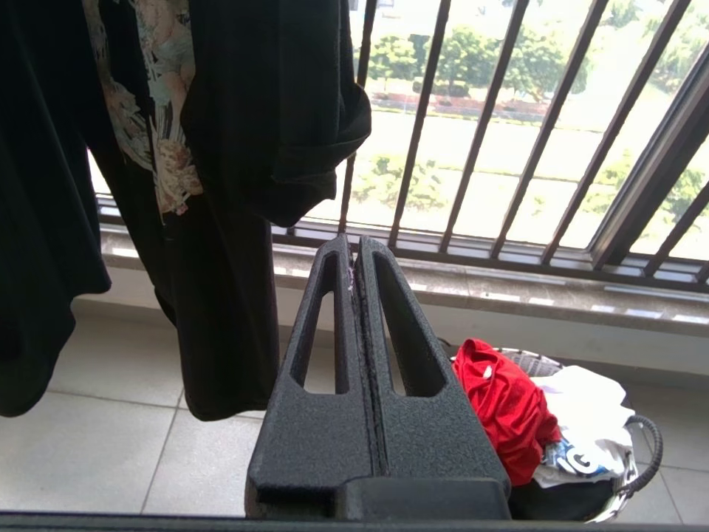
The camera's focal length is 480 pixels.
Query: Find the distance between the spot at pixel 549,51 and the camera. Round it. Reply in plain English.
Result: 0.9m from the camera.
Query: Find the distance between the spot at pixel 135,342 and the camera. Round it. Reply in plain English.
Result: 1.4m from the camera.
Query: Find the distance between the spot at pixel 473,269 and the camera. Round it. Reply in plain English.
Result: 1.3m from the camera.
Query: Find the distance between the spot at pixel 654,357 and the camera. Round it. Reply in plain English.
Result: 1.4m from the camera.
